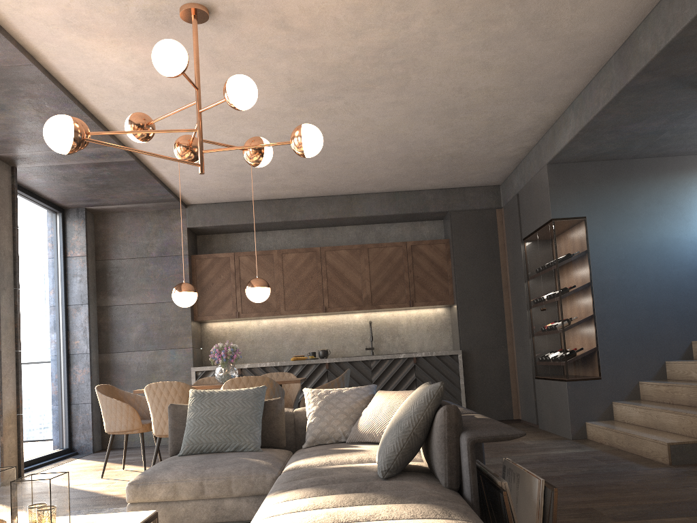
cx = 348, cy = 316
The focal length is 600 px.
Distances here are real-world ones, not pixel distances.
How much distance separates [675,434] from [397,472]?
3171 millimetres

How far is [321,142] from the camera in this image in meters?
3.44

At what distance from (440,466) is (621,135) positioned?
4.17m

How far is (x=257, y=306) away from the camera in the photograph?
7824 millimetres

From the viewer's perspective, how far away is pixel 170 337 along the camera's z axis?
7651 mm

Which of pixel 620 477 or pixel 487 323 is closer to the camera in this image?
pixel 620 477

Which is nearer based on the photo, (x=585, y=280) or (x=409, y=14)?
(x=409, y=14)

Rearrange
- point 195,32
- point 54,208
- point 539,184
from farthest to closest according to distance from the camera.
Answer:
point 54,208, point 539,184, point 195,32

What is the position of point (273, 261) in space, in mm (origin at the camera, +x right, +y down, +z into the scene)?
(-984, -717, 7867)

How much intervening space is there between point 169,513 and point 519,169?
5512 mm

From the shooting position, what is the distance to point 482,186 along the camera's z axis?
25.6 ft

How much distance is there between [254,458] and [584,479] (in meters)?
2.25

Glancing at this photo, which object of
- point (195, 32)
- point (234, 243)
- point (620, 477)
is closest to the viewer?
point (195, 32)

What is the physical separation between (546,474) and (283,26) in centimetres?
355

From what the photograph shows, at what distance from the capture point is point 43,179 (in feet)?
20.7

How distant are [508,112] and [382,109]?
119 cm

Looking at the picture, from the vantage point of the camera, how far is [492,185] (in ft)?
25.6

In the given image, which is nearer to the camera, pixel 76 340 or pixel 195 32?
pixel 195 32

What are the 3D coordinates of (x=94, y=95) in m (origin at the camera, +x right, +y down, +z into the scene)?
(-1.95, -1.70, 4.61)

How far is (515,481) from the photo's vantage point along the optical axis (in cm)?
280

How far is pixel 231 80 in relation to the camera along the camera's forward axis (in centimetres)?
328

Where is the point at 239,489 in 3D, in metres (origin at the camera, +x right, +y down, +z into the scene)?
(-0.59, 0.94, 3.25)

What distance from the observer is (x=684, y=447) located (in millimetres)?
4376
